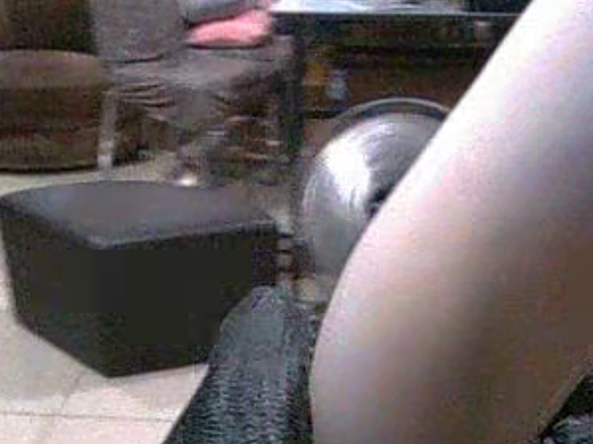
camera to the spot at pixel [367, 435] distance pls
Around 66 mm

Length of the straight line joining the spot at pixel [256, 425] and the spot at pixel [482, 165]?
Around 29 mm

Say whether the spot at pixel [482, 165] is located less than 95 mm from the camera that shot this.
Yes

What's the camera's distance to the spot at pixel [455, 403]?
Around 61 mm

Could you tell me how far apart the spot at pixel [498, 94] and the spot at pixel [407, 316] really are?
Around 19 mm

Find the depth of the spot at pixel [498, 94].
Around 64 mm

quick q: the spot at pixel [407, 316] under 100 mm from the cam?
Yes

